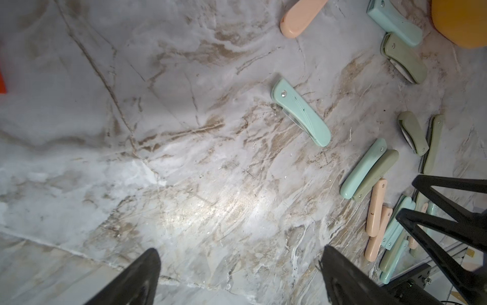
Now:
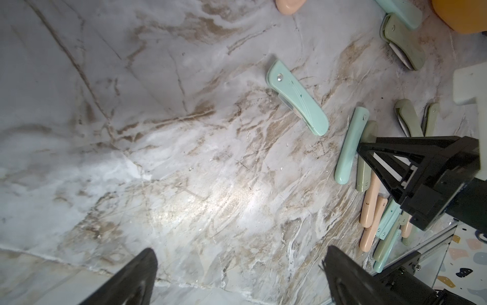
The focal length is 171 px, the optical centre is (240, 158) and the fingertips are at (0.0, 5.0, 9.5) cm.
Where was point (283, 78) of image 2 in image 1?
[287, 94]
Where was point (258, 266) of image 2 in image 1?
[263, 270]
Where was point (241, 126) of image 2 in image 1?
[247, 137]
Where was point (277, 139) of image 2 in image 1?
[281, 150]
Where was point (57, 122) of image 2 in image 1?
[89, 134]
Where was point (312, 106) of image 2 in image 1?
[314, 118]
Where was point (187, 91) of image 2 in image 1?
[200, 107]
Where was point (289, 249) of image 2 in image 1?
[293, 255]
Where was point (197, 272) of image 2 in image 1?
[204, 273]
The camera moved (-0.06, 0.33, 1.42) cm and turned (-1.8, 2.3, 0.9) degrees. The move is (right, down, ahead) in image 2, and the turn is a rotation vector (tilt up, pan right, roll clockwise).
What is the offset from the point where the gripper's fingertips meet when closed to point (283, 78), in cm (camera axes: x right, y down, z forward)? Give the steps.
Match in image 1: (287, 94)
Lens distortion: small, but non-square pixels can throw off triangulation
Depth ≈ 16.1 cm
Right of the camera ≈ 4.1 cm
Down from the camera ≈ -7.0 cm
Offset = (right, down, depth) - fingertips = (4.1, -7.0, 16.1) - (0.0, 5.0, 9.5) = (4.1, -12.0, 6.6) cm
Between the fingers? no
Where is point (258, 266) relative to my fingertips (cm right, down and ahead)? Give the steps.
Match in image 1: (263, 270)
Lens distortion: small
Without the rotation = (263, 270) rotated by (1.8, -2.3, -0.9) degrees = (257, 262)
Parallax in y = 262 - 266 = -4 px, too small to triangulate
Depth ≈ 22.6 cm
Right of the camera ≈ 2.4 cm
Down from the camera ≈ 13.4 cm
Offset = (right, down, depth) - fingertips = (2.4, 13.4, 22.6) - (0.0, 5.0, 9.5) = (2.4, 8.4, 13.1) cm
Between the fingers? no
